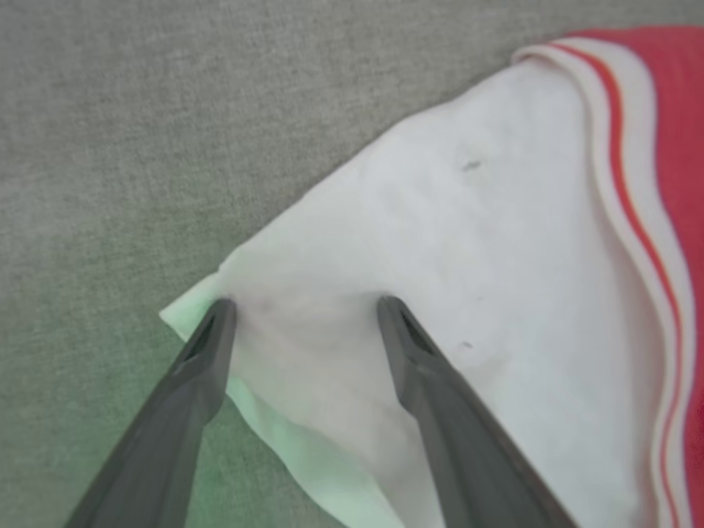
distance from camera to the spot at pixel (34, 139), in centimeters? Approximately 9.5 cm
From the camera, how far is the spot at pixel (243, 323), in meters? Approximately 0.100 m
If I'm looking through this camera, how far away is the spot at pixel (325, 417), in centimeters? Approximately 10.5 cm
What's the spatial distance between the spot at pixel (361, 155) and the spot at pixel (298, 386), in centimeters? Approximately 7.0 cm
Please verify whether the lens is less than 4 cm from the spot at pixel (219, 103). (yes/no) No
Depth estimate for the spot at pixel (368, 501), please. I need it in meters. Approximately 0.106 m
